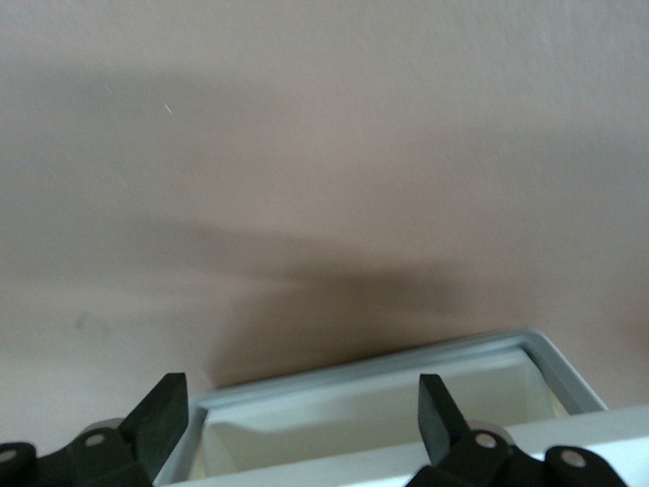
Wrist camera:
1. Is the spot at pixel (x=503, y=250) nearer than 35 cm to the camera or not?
Yes
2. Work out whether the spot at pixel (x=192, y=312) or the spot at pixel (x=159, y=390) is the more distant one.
The spot at pixel (x=192, y=312)
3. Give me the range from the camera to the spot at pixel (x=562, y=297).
29 cm
